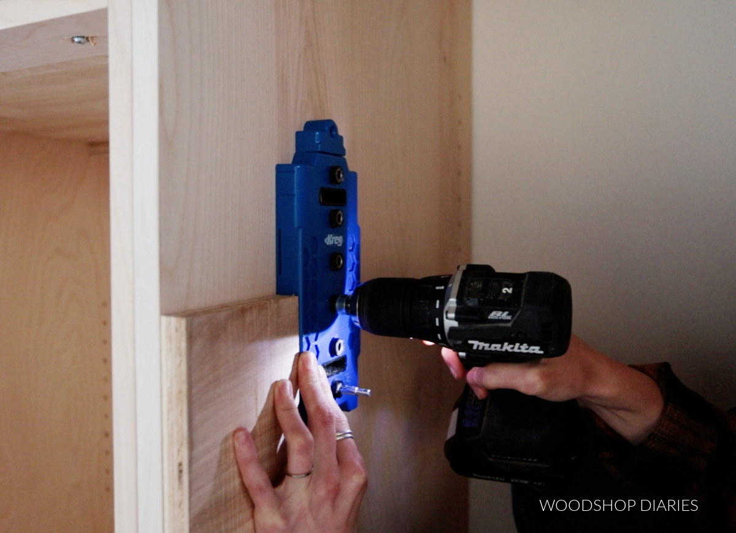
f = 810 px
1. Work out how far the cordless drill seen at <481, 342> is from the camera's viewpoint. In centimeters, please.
53.7
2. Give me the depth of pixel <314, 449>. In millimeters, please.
535
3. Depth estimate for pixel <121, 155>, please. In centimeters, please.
45.8
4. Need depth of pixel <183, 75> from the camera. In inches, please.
18.4
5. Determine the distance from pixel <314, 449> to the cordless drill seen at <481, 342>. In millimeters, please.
131
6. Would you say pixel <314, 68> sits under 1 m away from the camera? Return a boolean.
true
